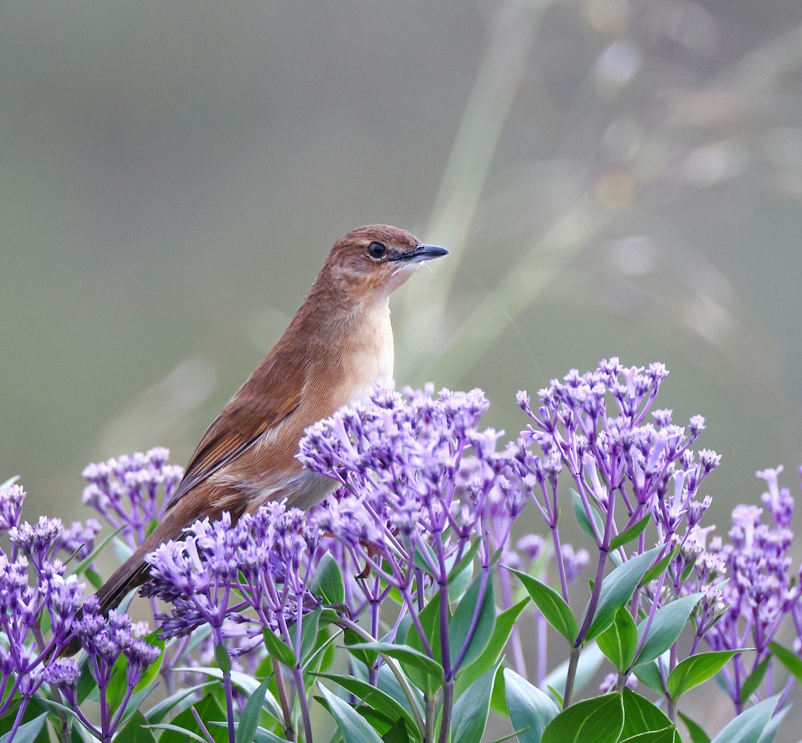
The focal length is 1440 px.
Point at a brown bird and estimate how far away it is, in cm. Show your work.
Location: (293, 394)
Endpoints: (107, 609), (412, 237)
Apparent size = √((412 − 107)² + (609 − 237)²) = 481 px
Actual size ≈ 15.6 cm
Distance = focal length × actual size / apparent size = 1440 × 15.6 / 481 = 46.7 cm
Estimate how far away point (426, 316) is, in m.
0.558
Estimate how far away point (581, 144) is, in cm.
66.7
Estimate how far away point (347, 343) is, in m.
0.476
